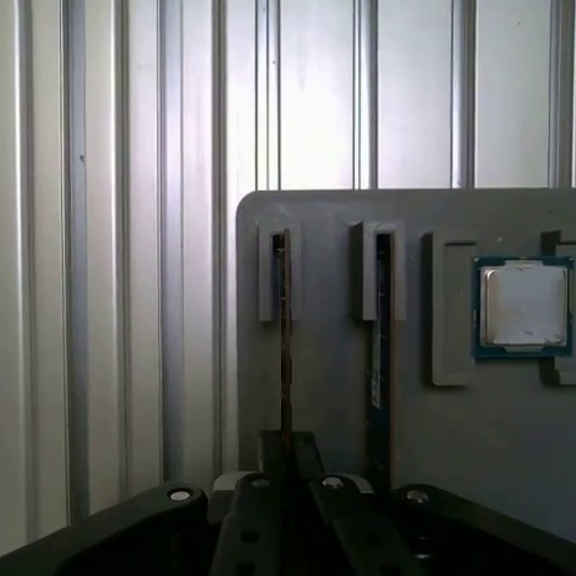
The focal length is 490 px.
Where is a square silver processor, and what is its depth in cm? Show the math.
Pixel: (521, 292)
Edges: (523, 349), (525, 260)
Size in pixels = sqrt((525 - 523)^2 + (349 - 260)^2) = 89 px
True size ≈ 3.2 cm
Depth = focal length * true size / size in pixels = 490 * 3.2 / 89 = 17.6 cm
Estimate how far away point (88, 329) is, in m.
0.201
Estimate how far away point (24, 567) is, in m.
0.078
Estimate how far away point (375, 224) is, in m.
0.171
